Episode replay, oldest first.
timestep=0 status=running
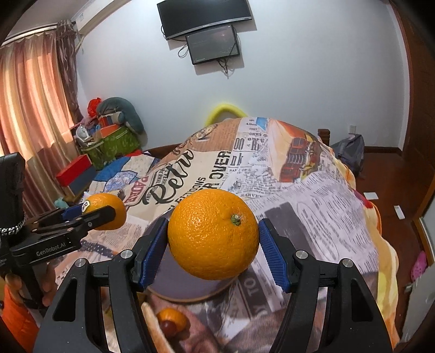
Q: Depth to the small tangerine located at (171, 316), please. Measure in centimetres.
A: 15 centimetres
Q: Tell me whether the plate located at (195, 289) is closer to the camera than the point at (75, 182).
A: yes
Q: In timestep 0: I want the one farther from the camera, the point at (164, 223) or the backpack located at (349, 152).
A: the backpack located at (349, 152)
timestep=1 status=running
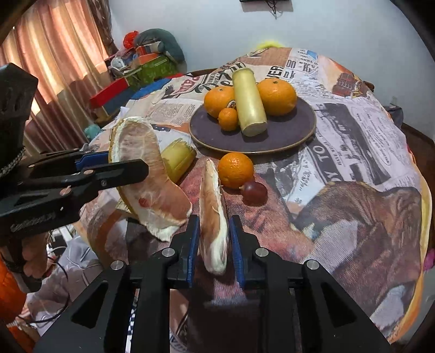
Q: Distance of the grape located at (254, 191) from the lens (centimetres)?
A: 15 centimetres
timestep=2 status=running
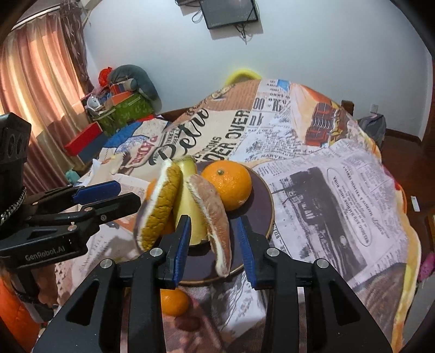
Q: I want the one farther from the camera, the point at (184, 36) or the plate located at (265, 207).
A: the point at (184, 36)
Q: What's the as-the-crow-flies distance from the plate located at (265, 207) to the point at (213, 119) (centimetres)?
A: 36 centimetres
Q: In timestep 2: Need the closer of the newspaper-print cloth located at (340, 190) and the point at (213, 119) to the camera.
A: the newspaper-print cloth located at (340, 190)
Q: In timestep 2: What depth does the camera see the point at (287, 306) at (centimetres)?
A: 4 centimetres
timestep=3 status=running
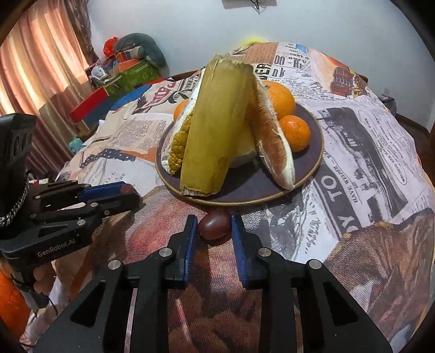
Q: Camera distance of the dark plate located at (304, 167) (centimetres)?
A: 13 centimetres
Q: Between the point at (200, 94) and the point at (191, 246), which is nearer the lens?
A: the point at (191, 246)
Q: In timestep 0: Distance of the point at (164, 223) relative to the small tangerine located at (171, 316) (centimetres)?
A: 14 centimetres
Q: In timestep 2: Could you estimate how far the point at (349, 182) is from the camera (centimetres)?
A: 20 centimetres
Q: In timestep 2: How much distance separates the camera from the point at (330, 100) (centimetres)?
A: 41 centimetres
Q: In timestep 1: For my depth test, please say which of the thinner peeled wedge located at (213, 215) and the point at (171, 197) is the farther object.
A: the point at (171, 197)
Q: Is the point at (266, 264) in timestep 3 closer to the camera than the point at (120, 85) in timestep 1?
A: yes
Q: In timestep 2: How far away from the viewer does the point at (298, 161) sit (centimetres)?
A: 26 centimetres
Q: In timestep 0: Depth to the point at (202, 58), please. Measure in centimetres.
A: 108 centimetres
